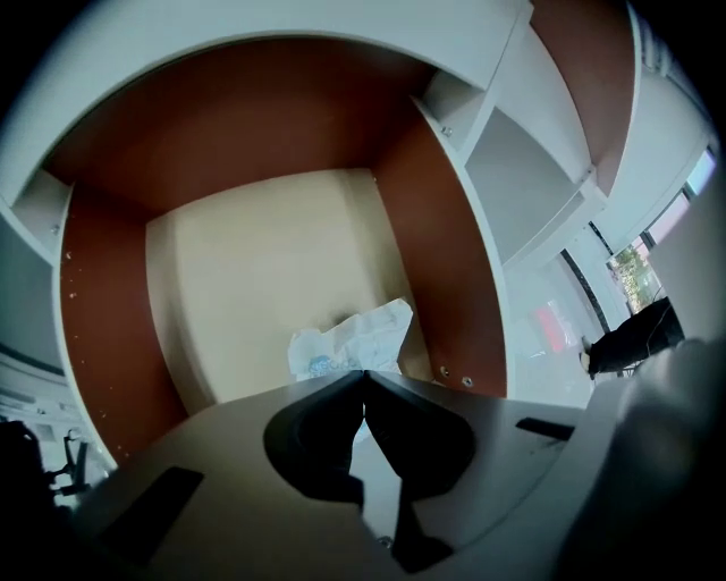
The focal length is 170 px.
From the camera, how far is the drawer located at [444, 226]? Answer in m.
about 0.124 m

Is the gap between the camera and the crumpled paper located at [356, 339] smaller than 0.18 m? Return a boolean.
true

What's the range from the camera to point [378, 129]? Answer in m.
about 0.132 m

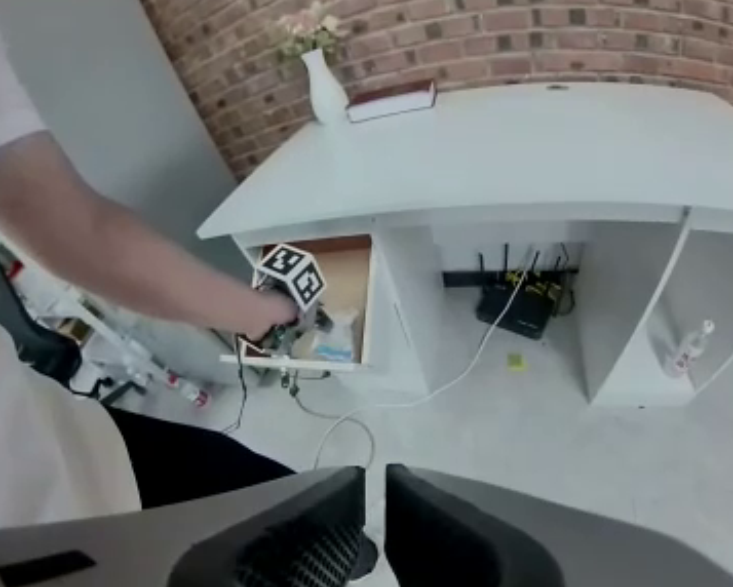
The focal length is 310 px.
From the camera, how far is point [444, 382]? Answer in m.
about 1.041 m

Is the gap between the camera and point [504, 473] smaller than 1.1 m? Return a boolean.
true

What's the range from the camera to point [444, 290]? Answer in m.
about 1.274 m

